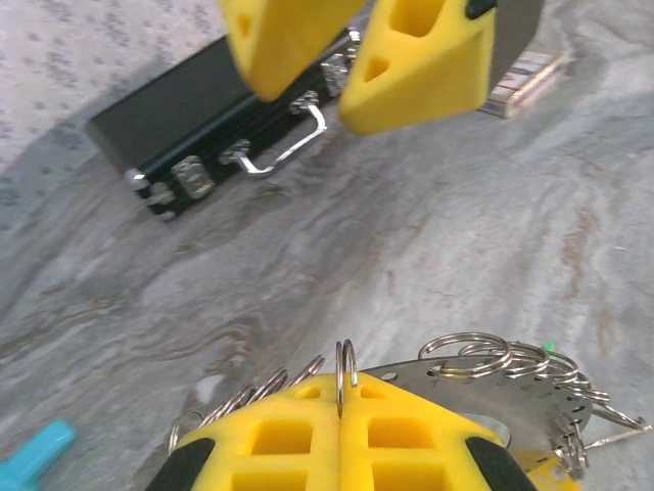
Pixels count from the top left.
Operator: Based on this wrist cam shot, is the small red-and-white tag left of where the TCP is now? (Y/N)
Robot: N
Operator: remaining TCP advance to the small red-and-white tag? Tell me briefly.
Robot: About 331 mm along the axis.
